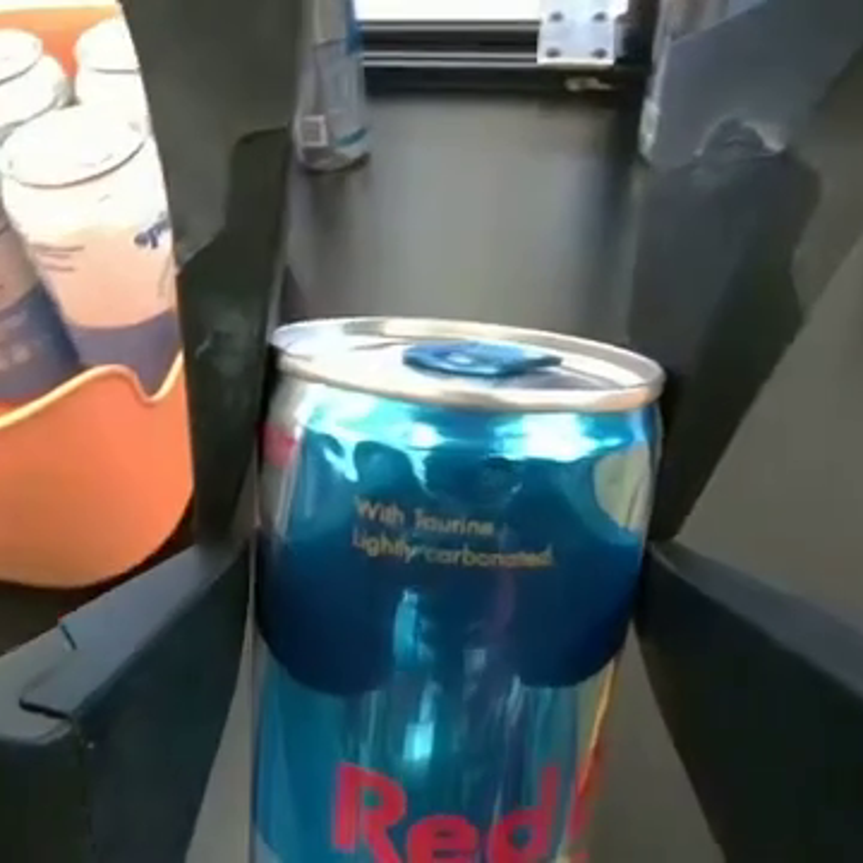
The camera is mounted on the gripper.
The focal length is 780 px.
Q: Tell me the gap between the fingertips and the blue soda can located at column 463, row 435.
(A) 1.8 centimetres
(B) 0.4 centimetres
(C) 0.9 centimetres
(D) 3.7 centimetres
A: (D) 3.7 centimetres
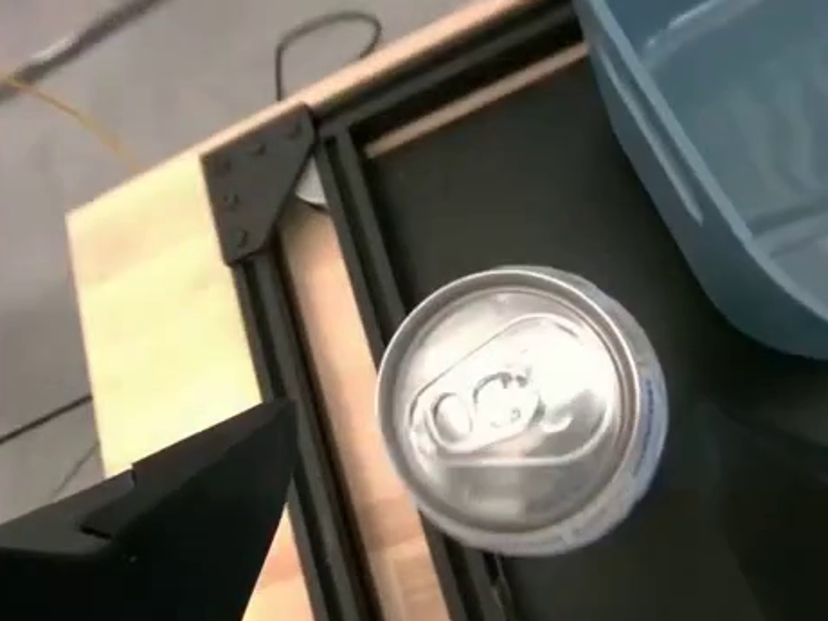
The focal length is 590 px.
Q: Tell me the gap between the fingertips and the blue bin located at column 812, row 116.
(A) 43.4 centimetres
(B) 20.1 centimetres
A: (B) 20.1 centimetres
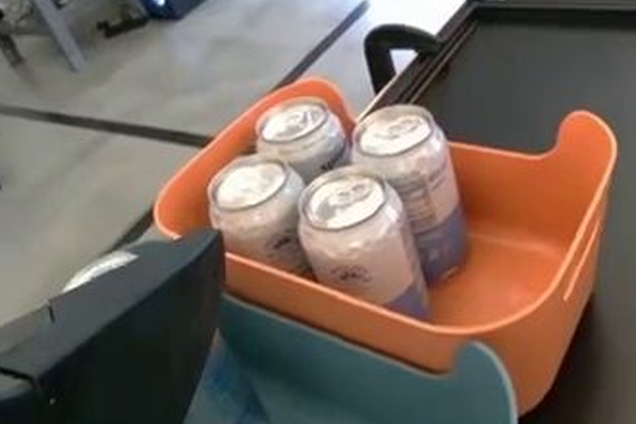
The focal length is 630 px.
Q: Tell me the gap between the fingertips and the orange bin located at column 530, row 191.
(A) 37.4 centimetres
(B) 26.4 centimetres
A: (A) 37.4 centimetres
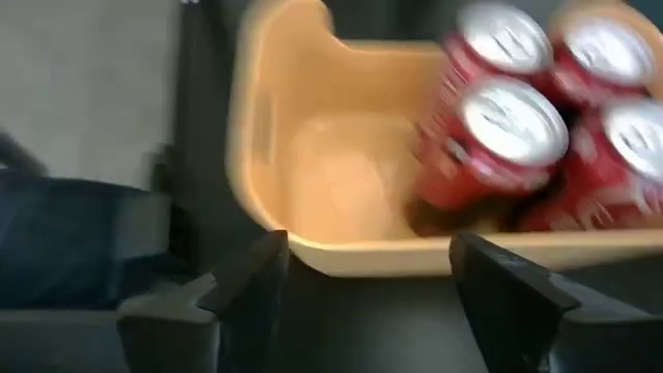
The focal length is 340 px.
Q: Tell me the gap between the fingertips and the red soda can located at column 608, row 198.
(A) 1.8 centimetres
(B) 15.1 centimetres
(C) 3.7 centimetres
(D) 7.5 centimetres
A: (B) 15.1 centimetres
